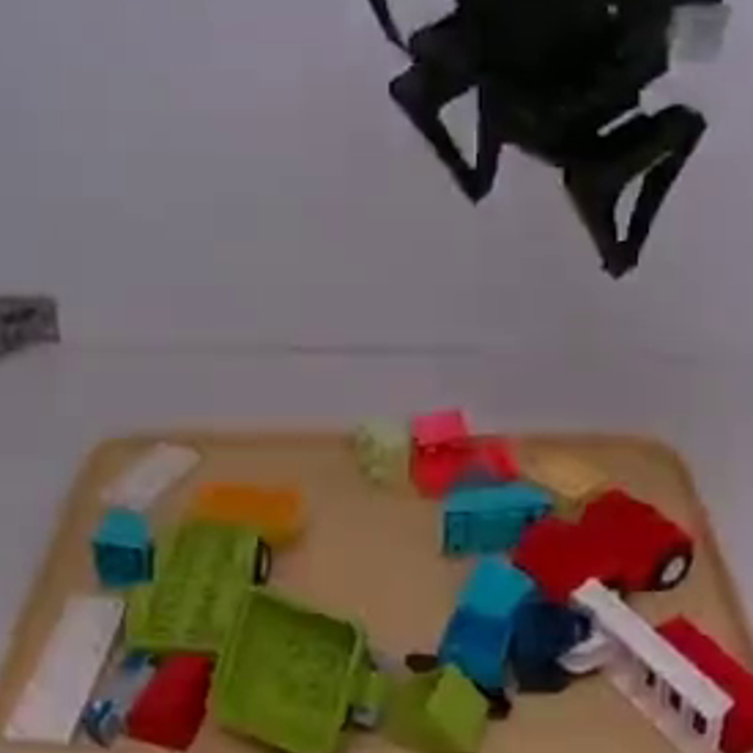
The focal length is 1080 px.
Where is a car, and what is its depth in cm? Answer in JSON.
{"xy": [622, 546], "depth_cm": 58.4}
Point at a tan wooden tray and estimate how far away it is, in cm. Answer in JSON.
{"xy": [368, 565], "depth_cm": 61.0}
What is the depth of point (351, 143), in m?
0.75
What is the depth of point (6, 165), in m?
0.76
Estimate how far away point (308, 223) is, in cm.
77.9
